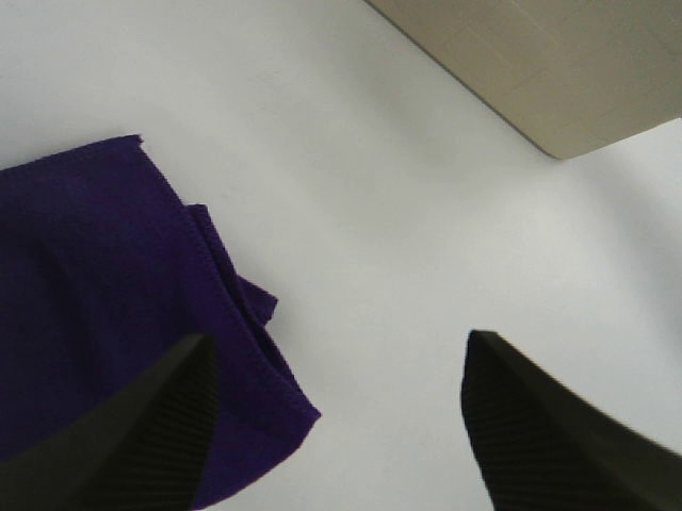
the towel near (97,309) camera distance (mm) = 204
line length the point at (78,424) to the towel near (97,309) (mm) = 134
distance to the point at (372,192) minus distance to the point at (200,317) (mm) = 71
nearer the camera, the point at (510,460) or the point at (298,309) = point at (510,460)
the point at (78,424) depth from viewpoint (mm) = 81
the point at (215,253) observed depth (mm) = 226
the point at (295,314) z distance from camera (mm) = 247
3D distance between the point at (298,309) and the point at (215,253) (mm) = 49
